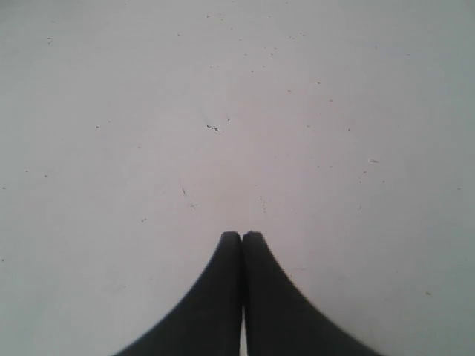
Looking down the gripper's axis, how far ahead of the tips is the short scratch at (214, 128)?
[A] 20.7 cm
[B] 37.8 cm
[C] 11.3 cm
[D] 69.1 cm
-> [A] 20.7 cm
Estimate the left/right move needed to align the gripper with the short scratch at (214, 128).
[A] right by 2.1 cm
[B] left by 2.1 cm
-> [B] left by 2.1 cm
